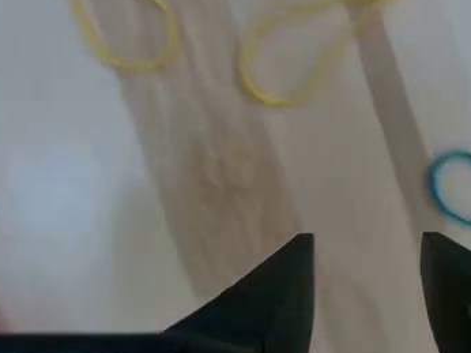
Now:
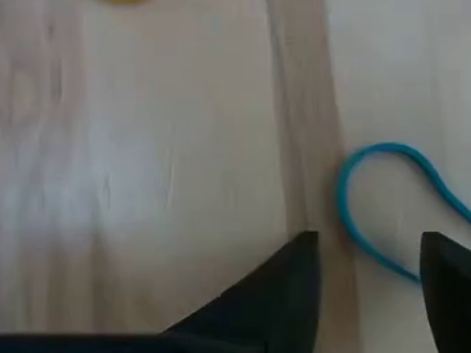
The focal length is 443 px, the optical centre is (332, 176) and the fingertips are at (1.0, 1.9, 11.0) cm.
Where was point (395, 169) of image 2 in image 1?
[461, 165]
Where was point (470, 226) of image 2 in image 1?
out of view
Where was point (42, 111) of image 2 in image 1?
[259, 179]
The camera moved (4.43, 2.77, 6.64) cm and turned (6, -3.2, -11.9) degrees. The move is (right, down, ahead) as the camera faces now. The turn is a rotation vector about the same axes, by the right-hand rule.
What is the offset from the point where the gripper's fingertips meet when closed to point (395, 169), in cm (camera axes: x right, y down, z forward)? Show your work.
Match in image 1: (461, 165)
Lens distortion: small
Without the rotation = (461, 165) rotated by (-6, 3.2, 11.9) degrees = (484, 242)
Shift in x = 484 - 395 = 89 px
Pixels from centre = 484 - 332 = 152 px
Depth = (focal length * move right - pixels from centre * move ahead) / shift = (443 * 4.43 - 152 * 6.64) / 89 = (1962.49 - 1009.28) / 89 = 953.21 / 89 = 10.7 cm
Right of the camera = (x - centre x) * depth / focal length = (395 - 332) * 10.7 / 443 = 1.5 cm
Down from the camera = (y - centre y) * depth / focal length = (169 - 176) * 10.7 / 443 = -0.2 cm
From the fingertips = (right, down, depth) - fingertips = (1.5, -0.2, 10.7) - (1.0, 1.9, 11.0) = (0.5, -2.1, -0.3) cm
If I closed now, would that point be between the fingertips? no
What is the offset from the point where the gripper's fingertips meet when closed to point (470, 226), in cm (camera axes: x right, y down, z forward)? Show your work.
Match in image 1: out of view, so can't triangulate
Estimated depth ~ 11.4 cm
Right of the camera = (x - centre x) * depth / focal length = (470 - 332) * 11.4 / 443 = 3.6 cm
Down from the camera = (y - centre y) * depth / focal length = (226 - 176) * 11.4 / 443 = 1.3 cm
From the fingertips = (right, down, depth) - fingertips = (3.6, 1.3, 11.4) - (1.0, 1.9, 11.0) = (2.6, -0.6, 0.4) cm
If I closed now, would that point be between the fingertips? maybe
